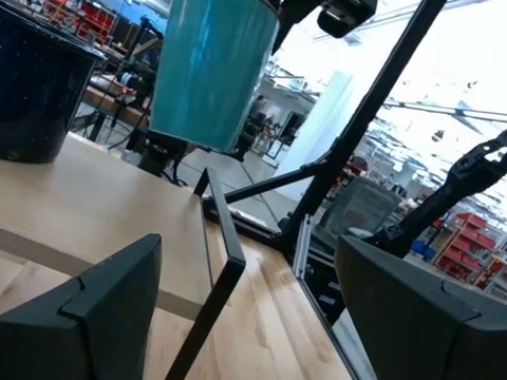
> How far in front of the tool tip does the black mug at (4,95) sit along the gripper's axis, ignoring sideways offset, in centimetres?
Ignoring sideways offset, the black mug at (4,95) is ahead of the fingertips along the approach axis by 12.3 cm.
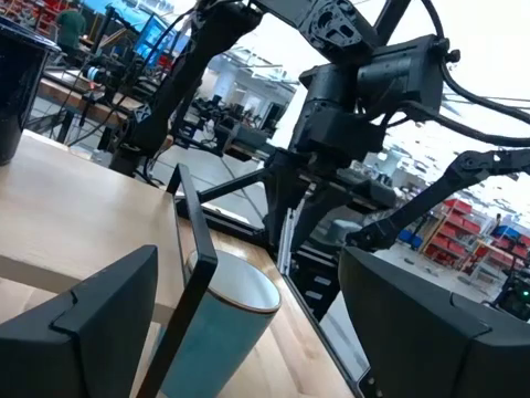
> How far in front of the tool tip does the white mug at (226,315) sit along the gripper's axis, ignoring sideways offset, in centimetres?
Ignoring sideways offset, the white mug at (226,315) is ahead of the fingertips along the approach axis by 14.7 cm.
